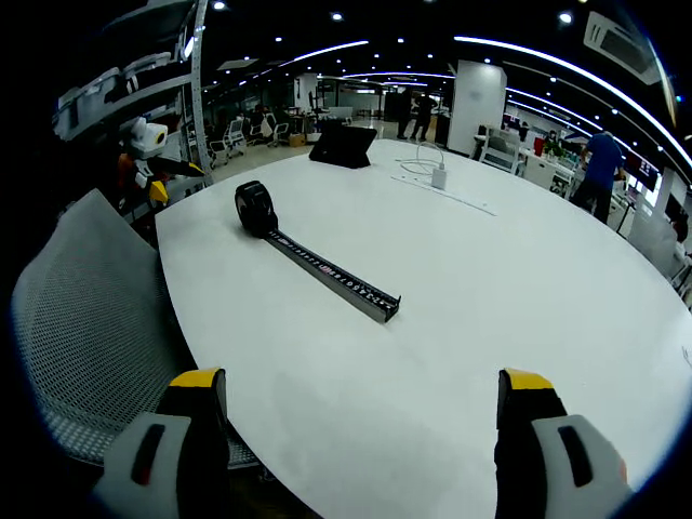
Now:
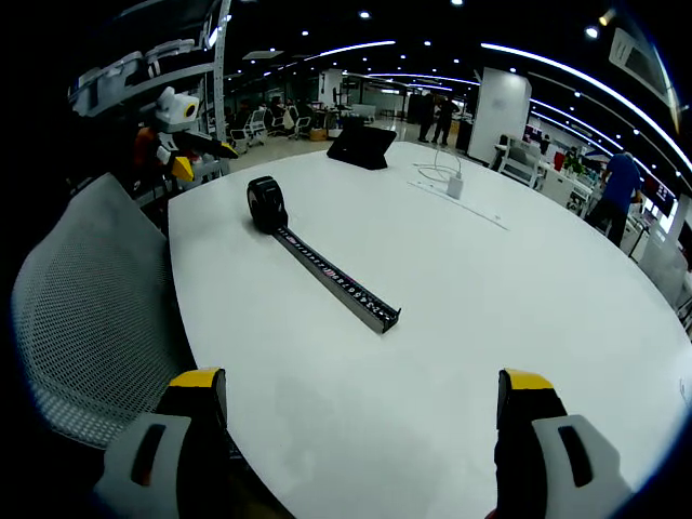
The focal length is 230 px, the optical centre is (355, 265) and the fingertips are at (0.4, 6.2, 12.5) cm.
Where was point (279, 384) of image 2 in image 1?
[278, 380]
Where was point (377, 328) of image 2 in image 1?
[379, 318]
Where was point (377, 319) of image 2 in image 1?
[379, 309]
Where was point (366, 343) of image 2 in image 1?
[367, 334]
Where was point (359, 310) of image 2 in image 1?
[359, 302]
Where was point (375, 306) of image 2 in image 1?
[375, 297]
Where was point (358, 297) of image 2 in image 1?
[357, 290]
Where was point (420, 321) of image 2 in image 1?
[420, 309]
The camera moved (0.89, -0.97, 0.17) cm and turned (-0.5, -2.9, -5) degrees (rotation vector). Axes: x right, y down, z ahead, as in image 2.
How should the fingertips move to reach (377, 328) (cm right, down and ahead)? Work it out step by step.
In image 1: (379, 318)
Lens distortion: small
Without the rotation = (379, 318) rotated by (0.5, 2.9, 5) degrees = (386, 319)
Shift in x = 386 - 377 = 9 px, too small to triangulate
Estimated depth ~ 23.3 cm
Right of the camera = (x - centre x) * depth / focal length = (377 - 355) * 23.3 / 230 = 2.2 cm
Down from the camera = (y - centre y) * depth / focal length = (328 - 265) * 23.3 / 230 = 6.4 cm
Offset = (right, down, depth) - fingertips = (2.2, 6.4, 23.3) - (0.4, 6.2, 12.5) = (1.8, 0.2, 10.8) cm
Between the fingers? no
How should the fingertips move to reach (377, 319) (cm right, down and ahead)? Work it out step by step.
In image 1: (379, 309)
Lens distortion: too large to triangulate
Estimated depth ~ 22.9 cm
Right of the camera ~ 2.3 cm
Down from the camera ~ 5.5 cm
Offset = (right, down, depth) - fingertips = (2.3, 5.5, 22.9) - (0.4, 6.2, 12.5) = (1.9, -0.7, 10.4) cm
Between the fingers? no
